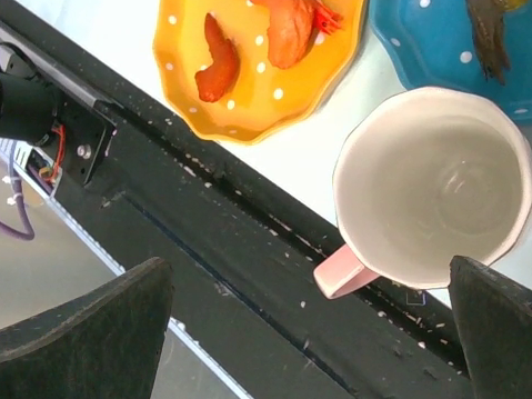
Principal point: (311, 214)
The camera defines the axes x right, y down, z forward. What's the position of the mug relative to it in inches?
2.8, -1.0, 10.8

